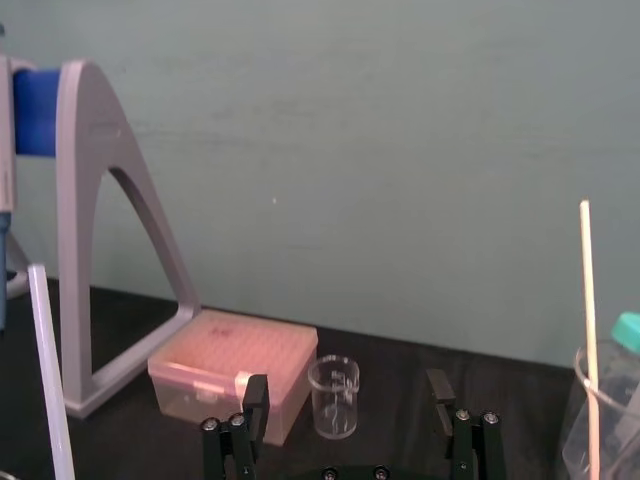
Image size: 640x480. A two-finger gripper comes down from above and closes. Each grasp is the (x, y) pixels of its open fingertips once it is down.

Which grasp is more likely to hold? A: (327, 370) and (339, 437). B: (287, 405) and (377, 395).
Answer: A

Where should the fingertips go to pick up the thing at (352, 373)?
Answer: [[314, 438], [377, 388]]

